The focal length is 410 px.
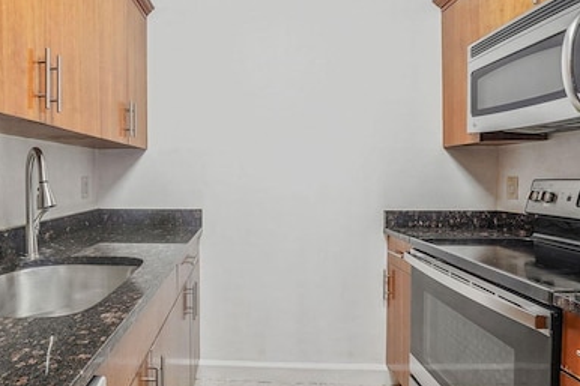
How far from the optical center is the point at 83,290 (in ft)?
4.74

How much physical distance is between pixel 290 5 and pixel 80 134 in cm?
155

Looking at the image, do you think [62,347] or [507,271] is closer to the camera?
[62,347]

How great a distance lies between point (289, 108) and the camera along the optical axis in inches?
96.7

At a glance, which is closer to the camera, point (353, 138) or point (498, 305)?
point (498, 305)

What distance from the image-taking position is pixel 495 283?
146 centimetres

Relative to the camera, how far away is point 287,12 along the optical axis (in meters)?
2.43

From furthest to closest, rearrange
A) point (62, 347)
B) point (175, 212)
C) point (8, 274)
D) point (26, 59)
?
point (175, 212), point (8, 274), point (26, 59), point (62, 347)

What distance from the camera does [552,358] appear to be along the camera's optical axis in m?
1.21

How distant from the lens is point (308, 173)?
2.49 metres

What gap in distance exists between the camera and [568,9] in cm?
151

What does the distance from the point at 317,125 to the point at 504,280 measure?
1.37 metres

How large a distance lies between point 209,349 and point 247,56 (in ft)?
5.87

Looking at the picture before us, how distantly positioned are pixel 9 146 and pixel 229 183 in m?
1.23

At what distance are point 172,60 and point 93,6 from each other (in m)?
0.93

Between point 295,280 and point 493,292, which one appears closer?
point 493,292

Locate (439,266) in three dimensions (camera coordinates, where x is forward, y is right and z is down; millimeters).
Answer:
(1791, 590, 296)

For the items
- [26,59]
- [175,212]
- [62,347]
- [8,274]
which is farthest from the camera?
[175,212]

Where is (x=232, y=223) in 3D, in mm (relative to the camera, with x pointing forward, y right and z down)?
(2463, -368, 179)

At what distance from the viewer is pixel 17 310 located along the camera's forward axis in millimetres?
1256

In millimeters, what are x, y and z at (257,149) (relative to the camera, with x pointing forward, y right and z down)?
(2450, -212, -267)

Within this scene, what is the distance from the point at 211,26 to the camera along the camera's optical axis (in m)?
2.38

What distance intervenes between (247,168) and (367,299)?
1.06 metres
